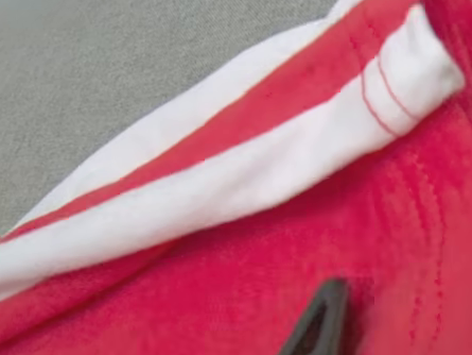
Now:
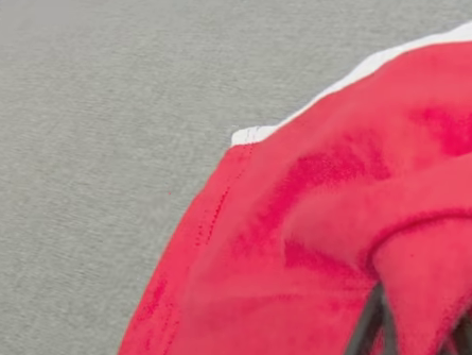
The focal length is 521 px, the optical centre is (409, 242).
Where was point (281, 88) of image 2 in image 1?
[145, 82]
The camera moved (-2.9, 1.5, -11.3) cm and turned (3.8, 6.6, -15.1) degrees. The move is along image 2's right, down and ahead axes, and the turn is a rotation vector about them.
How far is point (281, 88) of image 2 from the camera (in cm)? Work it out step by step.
In image 1: (145, 82)
Lens distortion: small
Corrected for the turn = (145, 82) rotated by (-3.8, -6.6, 15.1) degrees = (122, 37)
Shift in x = 122 - 281 = -159 px
Pixels from centre = 122 - 409 = -287 px
Depth = (focal length * move right - pixels from centre * move ahead) / shift = (521 * (-2.9) - (-287) * (-11.3)) / (-159) = (-1510.9 - 3243.1) / (-159) = -4754 / (-159) = 29.9 cm
